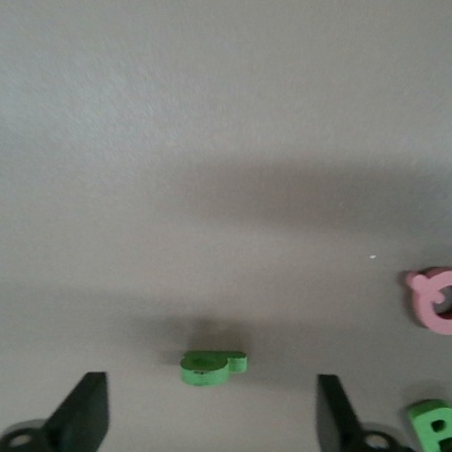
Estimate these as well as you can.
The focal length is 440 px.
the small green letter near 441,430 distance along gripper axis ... 58 mm
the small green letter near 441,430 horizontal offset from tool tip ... 115 mm right
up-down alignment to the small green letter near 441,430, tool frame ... 42 mm down
